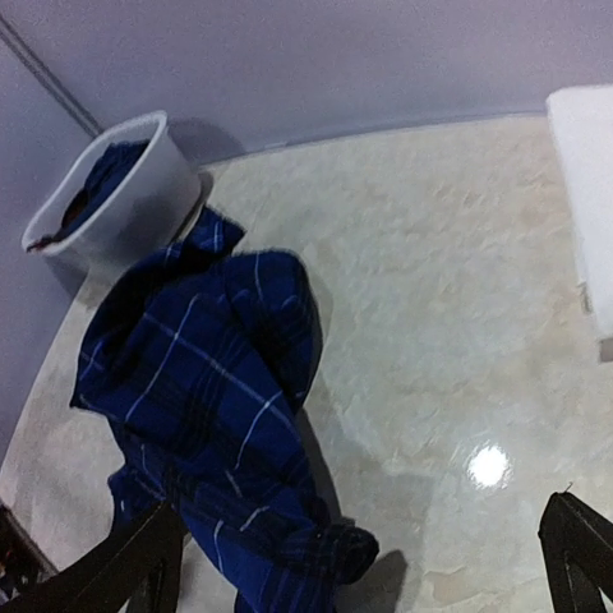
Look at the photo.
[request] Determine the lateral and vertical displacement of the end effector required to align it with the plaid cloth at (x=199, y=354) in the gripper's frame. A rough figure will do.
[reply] 14 centimetres left and 11 centimetres down.
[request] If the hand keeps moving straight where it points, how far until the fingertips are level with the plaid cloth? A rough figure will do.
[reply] About 26 centimetres.
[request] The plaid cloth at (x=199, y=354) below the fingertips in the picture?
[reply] No.
